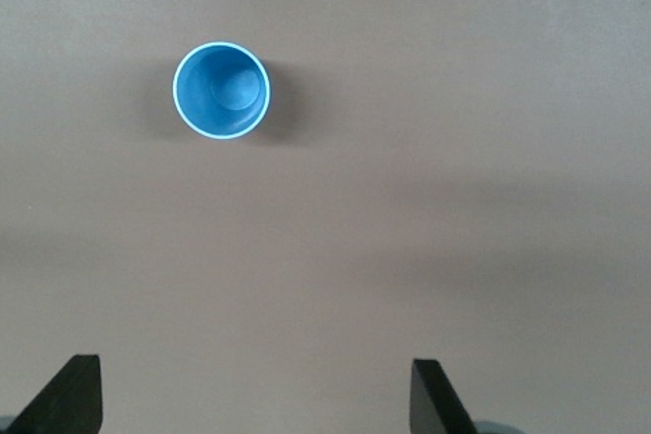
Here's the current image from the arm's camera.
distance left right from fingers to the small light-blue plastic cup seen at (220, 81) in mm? The side-to-side move that centers the gripper on the small light-blue plastic cup seen at (220, 81) is 61 millimeters to the left.
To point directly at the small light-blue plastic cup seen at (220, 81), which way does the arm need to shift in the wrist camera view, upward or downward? In the gripper's camera frame, the direction toward the small light-blue plastic cup seen at (220, 81) is up.
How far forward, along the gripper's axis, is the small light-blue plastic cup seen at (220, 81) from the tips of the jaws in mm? The gripper's remaining advance to be level with the small light-blue plastic cup seen at (220, 81) is 384 millimeters.
